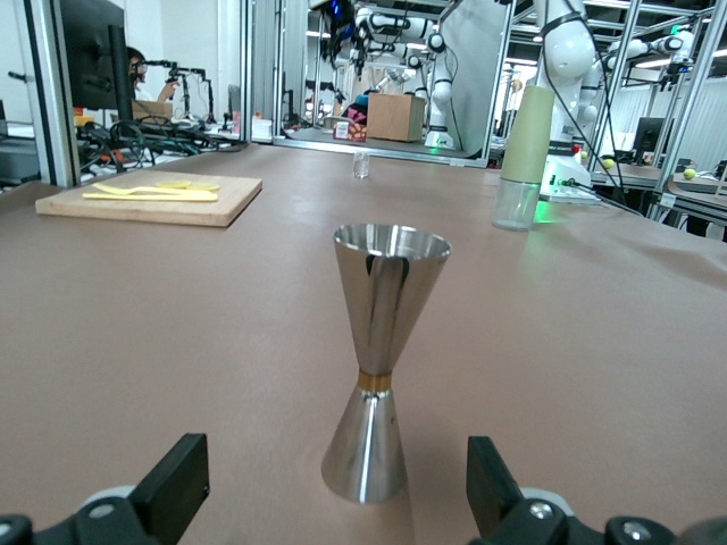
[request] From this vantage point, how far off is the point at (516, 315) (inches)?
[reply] 16.3
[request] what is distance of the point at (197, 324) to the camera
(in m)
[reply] 0.333
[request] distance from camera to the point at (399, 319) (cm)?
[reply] 17.0
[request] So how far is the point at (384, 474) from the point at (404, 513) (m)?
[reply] 0.018
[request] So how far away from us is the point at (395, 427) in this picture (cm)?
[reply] 20.1
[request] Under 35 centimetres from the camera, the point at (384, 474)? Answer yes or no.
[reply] yes
